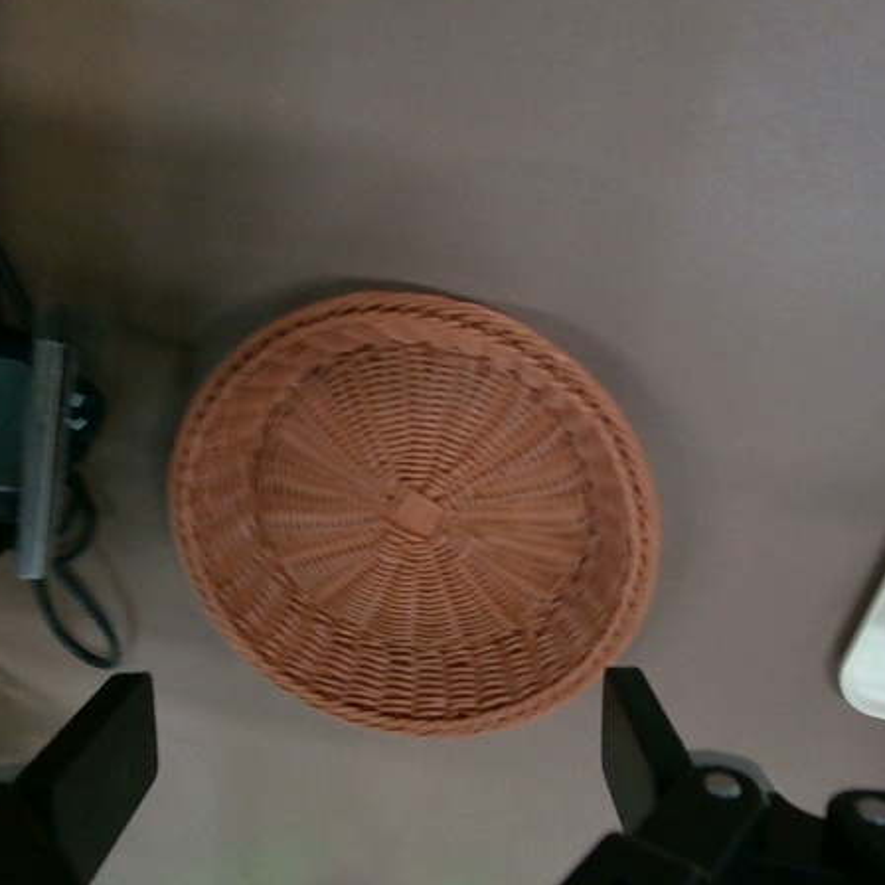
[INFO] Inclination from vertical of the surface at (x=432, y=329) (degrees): 31°
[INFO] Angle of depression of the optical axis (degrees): 66°
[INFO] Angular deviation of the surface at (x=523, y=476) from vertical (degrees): 87°
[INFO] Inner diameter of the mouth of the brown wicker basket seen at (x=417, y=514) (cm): 27cm
